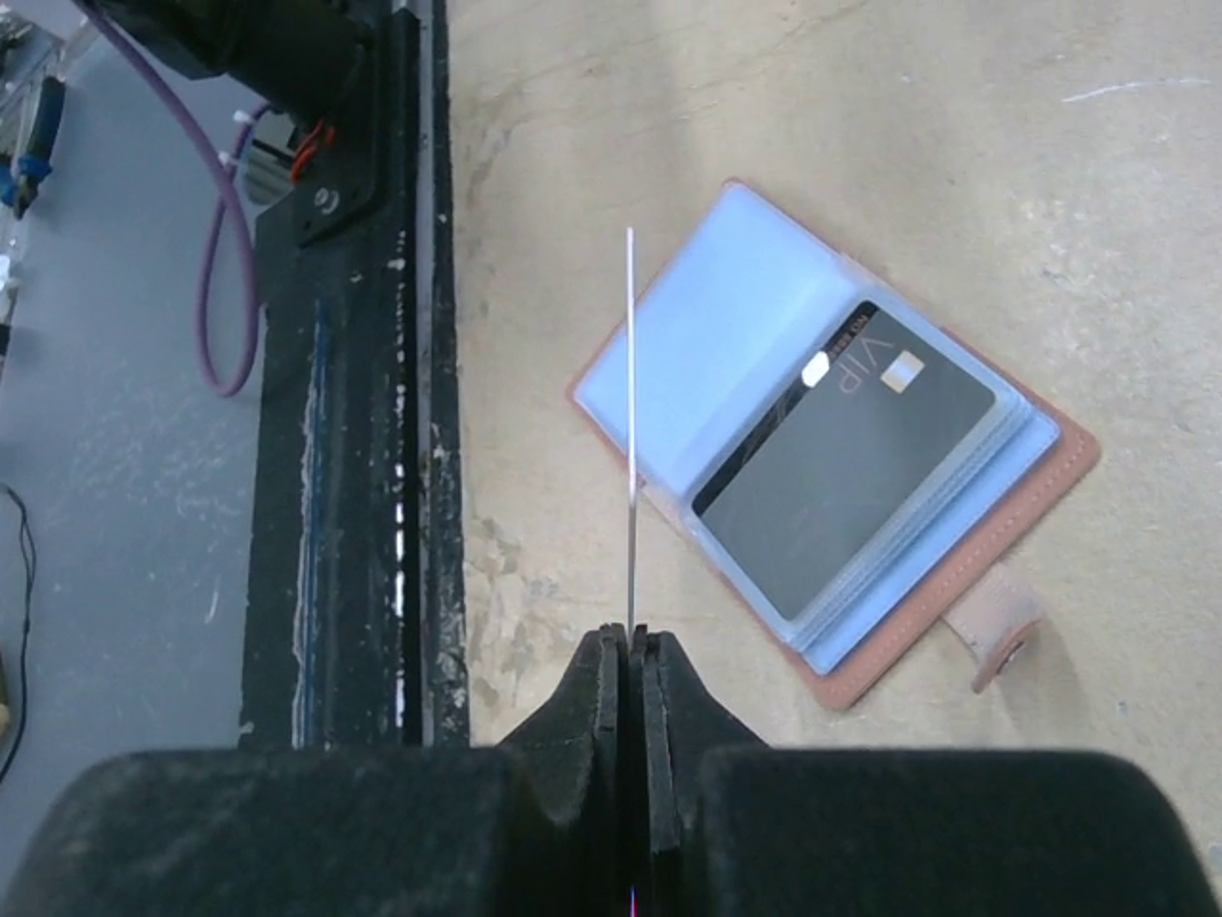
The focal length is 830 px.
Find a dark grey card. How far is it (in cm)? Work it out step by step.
Position in the image: (881, 409)
Endpoints: (737, 563), (932, 348)
Span in the image = √((932 - 737)² + (563 - 348)²) = 290 px
True span ≈ 8.5 cm
Depth = focal length · true span / span in the image = 830 · 8.5 / 290 = 24.3 cm
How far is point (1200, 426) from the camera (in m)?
0.205
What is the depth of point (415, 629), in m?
0.356
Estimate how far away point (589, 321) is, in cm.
33.5
